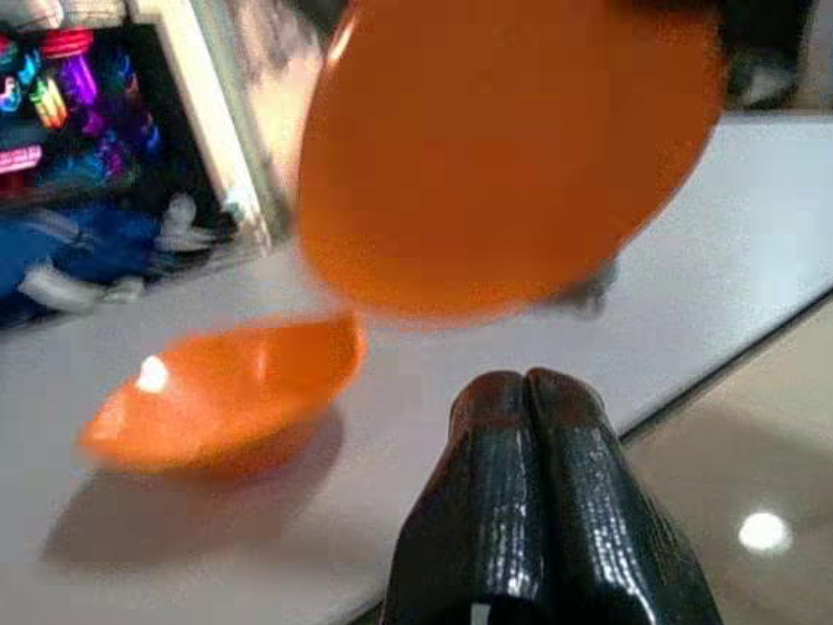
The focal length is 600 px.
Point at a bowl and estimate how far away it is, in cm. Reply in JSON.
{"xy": [221, 401], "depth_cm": 45.2}
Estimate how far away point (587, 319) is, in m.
0.504
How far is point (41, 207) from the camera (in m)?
0.857
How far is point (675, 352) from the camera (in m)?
0.444
